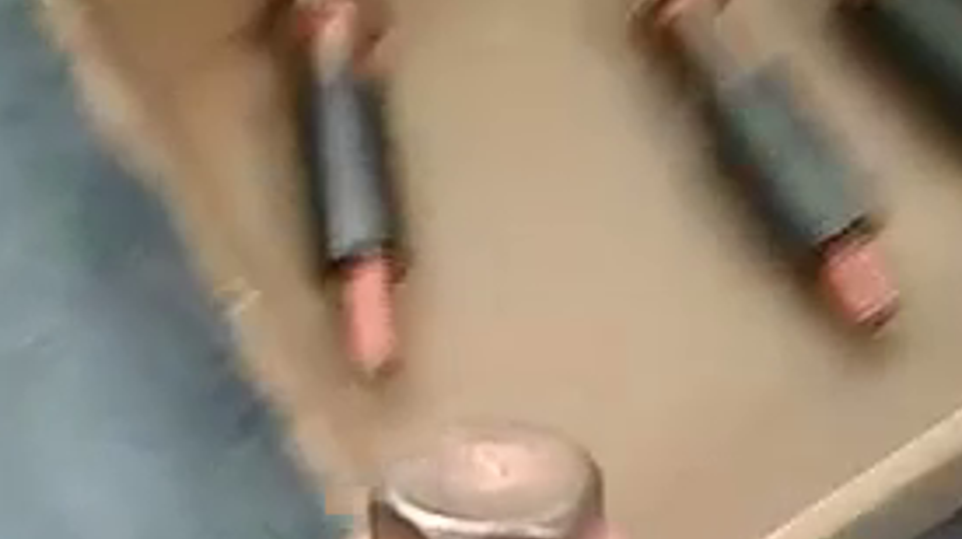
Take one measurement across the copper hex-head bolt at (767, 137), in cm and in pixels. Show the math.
Physical size ≈ 1.7 cm
Edges: (721, 164), (812, 112)
Size in the image = √((812 − 721)² + (164 − 112)²) = 105 px
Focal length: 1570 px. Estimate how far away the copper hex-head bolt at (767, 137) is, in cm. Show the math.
Depth = focal length × physical size / size in the image = 1570 × 1.7 / 105 = 25.4 cm
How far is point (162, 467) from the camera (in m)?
0.28
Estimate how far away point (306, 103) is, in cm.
27.9
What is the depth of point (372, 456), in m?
0.27
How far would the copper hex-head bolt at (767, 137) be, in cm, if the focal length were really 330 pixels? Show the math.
Depth = focal length × physical size / size in the image = 330 × 1.7 / 105 = 5.3 cm
